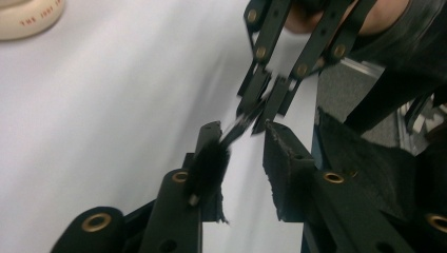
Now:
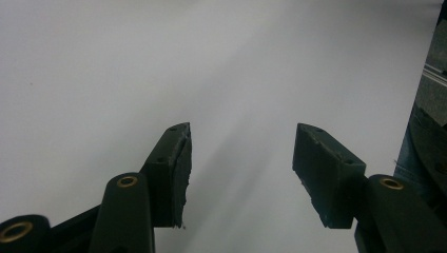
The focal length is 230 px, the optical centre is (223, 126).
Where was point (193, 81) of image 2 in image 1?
[76, 168]
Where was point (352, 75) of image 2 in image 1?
hidden
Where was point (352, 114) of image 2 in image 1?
[259, 161]
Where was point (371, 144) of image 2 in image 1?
hidden
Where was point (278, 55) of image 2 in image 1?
[176, 109]
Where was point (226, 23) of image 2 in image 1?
[110, 81]
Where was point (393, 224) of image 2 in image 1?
on the gripper
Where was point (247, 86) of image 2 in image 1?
[144, 158]
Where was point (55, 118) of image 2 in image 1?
out of view
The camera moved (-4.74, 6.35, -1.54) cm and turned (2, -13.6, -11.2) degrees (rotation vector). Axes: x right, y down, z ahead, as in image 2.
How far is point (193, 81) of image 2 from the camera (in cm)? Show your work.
Match in image 1: (76, 168)
Lens distortion: small
Corrected for the turn = (76, 168) rotated by (-2, 13.6, 11.2) degrees = (138, 150)
Shift in y = 150 - 81 = 69 px
Pixels from centre = 150 - 126 = 24 px
Depth = (focal length * move down - pixels from centre * move ahead) / shift = (230 * 6.35 - 24 * (-1.54)) / 69 = (1460.5 - (-36.96)) / 69 = 1497.46 / 69 = 21.7 cm
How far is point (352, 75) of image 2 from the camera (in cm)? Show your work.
Match in image 1: hidden, so can't triangulate
Depth ~ 23.9 cm
